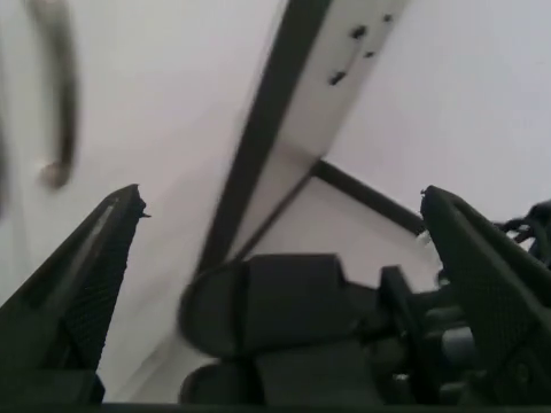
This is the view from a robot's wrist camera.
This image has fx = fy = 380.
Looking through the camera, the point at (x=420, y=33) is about 0.924 m away.
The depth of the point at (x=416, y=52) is 0.946 m.
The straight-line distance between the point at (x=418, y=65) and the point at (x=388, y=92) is 0.093 m.
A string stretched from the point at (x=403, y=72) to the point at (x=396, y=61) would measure 0.034 m.
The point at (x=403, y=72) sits 0.977 m from the camera.
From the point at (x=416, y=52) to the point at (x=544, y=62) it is 0.270 m.
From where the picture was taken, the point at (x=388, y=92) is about 1.012 m away.
